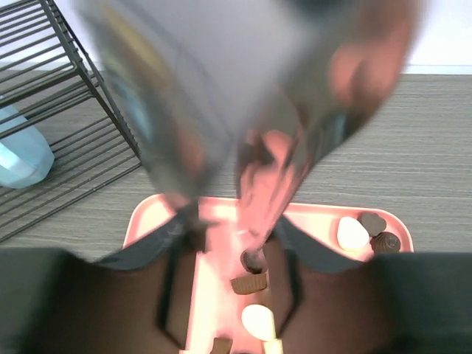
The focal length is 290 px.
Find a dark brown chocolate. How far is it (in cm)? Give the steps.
Position in the image: (372, 223)
Edge pixels: (365, 212), (380, 231)
Size in pixels = √((380 - 365)² + (231 - 212)²) = 24 px
True size ≈ 2.4 cm
Distance = focal length · true size / size in pixels = 290 · 2.4 / 24 = 29.0 cm
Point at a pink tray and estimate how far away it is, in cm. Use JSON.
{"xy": [217, 307], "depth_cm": 28.9}
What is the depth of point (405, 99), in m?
0.399
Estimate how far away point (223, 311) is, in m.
0.287
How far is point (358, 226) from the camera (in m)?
0.301
